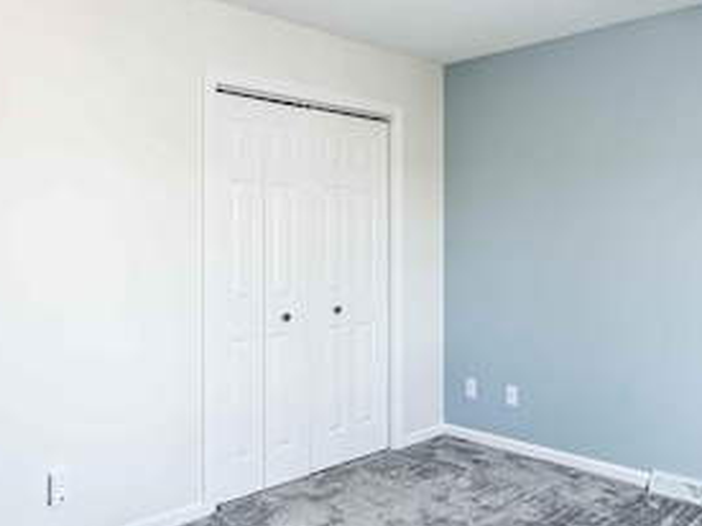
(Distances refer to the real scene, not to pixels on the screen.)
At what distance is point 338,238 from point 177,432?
135cm

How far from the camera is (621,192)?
3480mm

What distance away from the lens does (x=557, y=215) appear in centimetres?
377

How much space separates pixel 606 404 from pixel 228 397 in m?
1.96

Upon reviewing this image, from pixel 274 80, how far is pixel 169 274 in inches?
43.3

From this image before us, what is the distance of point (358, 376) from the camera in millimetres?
4007

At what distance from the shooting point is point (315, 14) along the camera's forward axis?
3374 millimetres

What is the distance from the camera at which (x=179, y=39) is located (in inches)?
123

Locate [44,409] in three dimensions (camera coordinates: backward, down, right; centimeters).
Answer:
(-279, 57, -117)

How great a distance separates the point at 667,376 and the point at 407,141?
1.98 m

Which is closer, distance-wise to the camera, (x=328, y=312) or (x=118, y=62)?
(x=118, y=62)

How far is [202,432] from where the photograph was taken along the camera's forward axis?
10.7ft

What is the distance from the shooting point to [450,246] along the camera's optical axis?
4.36 m

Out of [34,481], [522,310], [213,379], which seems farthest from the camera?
[522,310]

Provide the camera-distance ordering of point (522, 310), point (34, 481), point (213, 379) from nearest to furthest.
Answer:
point (34, 481) < point (213, 379) < point (522, 310)

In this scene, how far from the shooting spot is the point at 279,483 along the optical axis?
360 centimetres

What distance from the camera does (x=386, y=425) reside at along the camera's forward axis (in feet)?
13.6

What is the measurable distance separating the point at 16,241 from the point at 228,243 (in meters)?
0.95

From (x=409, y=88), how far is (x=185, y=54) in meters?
1.50

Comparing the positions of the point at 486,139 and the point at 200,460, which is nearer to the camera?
the point at 200,460

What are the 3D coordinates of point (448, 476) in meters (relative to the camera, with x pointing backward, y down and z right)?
(-3.64, 1.13, 0.53)

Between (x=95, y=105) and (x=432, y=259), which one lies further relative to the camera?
(x=432, y=259)

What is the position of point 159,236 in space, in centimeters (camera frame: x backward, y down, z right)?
(-310, -12, -82)
